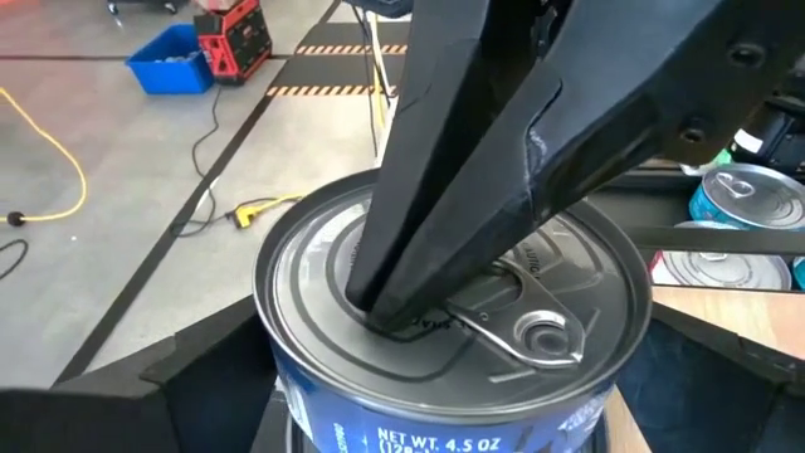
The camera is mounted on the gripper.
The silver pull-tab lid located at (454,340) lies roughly 3.2 centimetres from the fingertips.
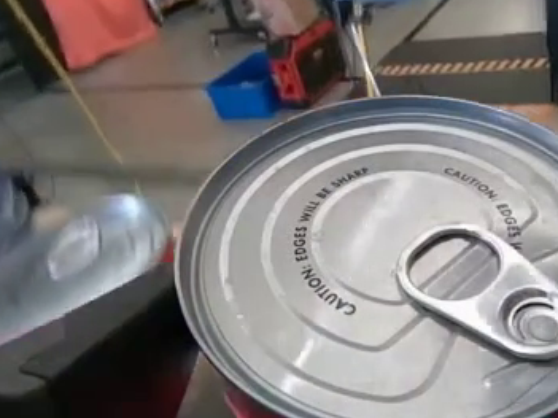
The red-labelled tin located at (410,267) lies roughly 1.5 centimetres from the fingertips.
